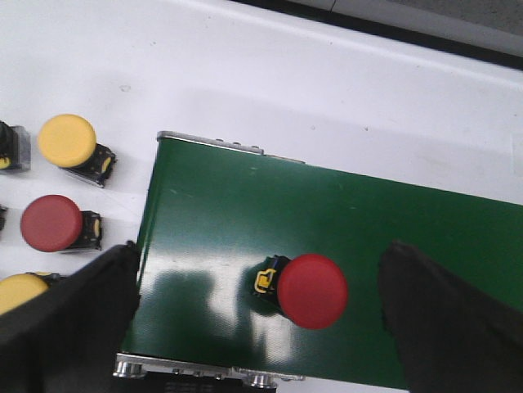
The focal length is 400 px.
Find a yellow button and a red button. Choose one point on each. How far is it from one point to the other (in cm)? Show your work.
Yellow button: pixel (68, 137), depth ≈ 28.0 cm
Red button: pixel (313, 288), depth ≈ 19.6 cm
Offset across the image ≈ 18.0 cm
Depth offset = 28.0 - 19.6 = 8.4 cm
Distance = √(offset across the image² + depth offset²) = √(18.0² + 8.4²) = 19.9 cm
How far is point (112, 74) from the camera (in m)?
0.373
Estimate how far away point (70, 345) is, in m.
0.083
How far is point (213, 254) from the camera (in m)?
0.282
